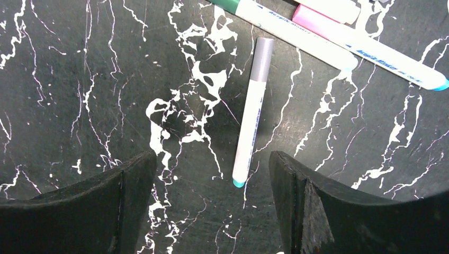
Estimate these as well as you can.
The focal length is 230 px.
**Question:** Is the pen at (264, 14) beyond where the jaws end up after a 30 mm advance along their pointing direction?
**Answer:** yes

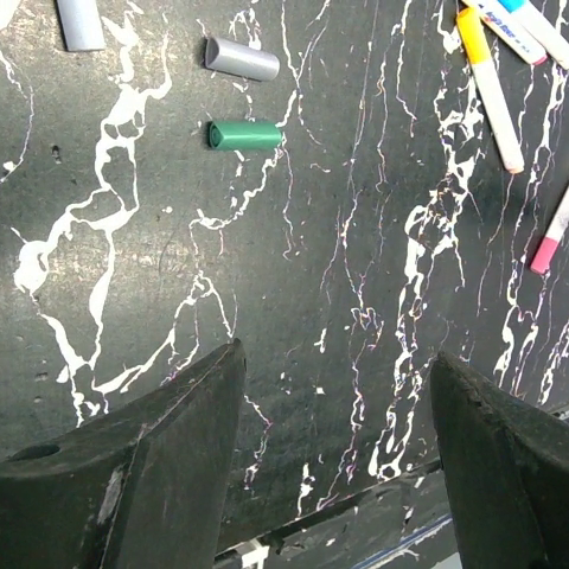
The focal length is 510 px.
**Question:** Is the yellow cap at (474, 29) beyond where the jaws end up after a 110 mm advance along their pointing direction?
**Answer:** yes

